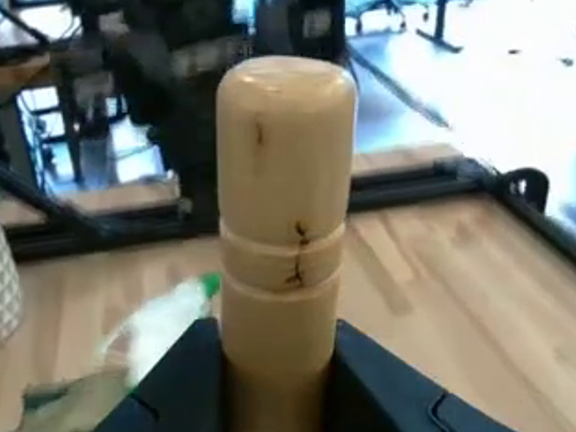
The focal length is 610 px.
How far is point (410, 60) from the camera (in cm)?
385.8
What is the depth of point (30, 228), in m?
0.74
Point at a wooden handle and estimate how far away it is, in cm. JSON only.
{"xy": [287, 95], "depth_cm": 7.0}
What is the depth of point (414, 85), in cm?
344.7
